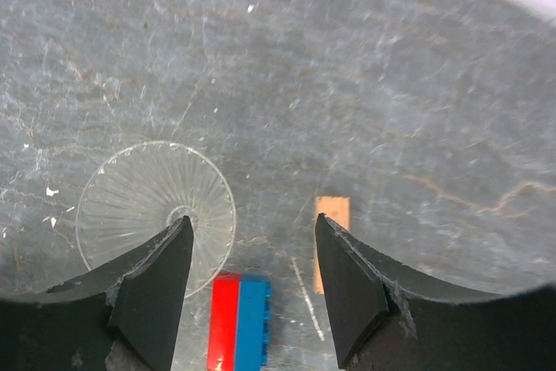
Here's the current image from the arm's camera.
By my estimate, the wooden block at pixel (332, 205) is 26.1 cm from the camera.
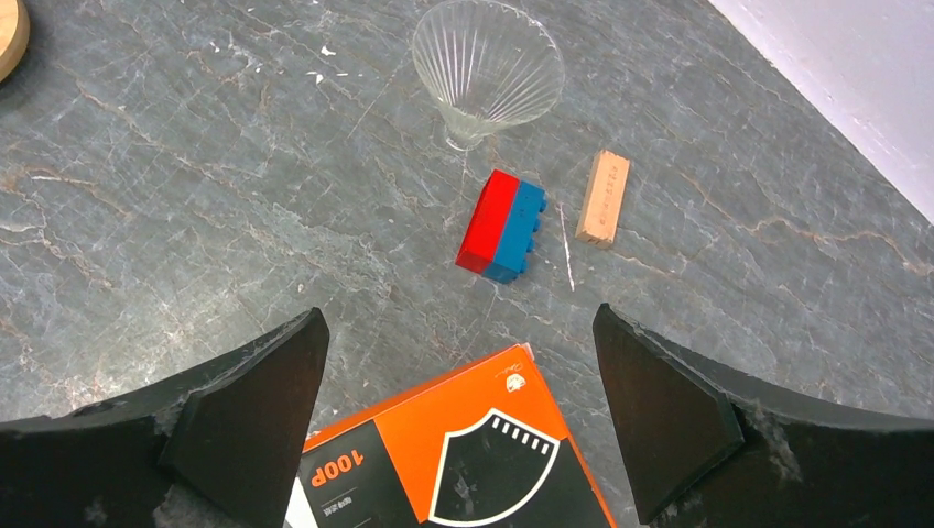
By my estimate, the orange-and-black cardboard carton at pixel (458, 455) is 23.9 cm from the camera.
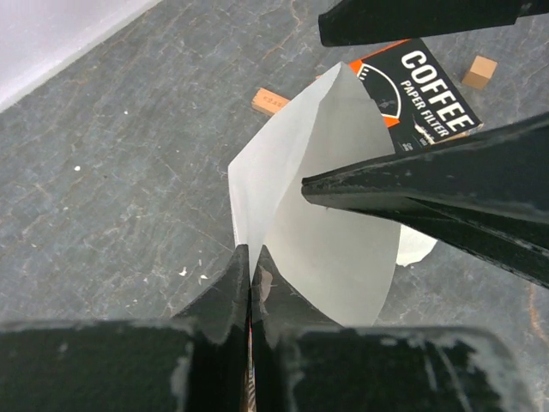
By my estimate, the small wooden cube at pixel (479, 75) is 44.0 cm from the camera.
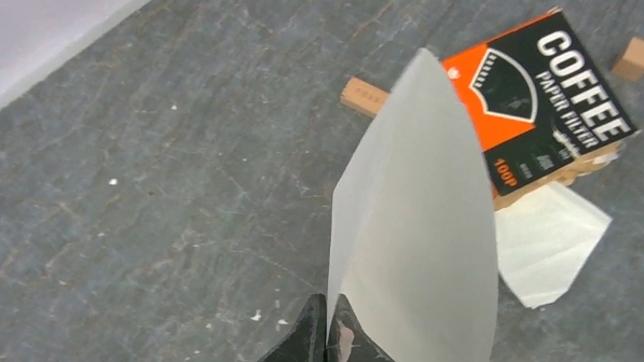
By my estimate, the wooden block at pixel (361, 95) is 45.2 cm from the camera.
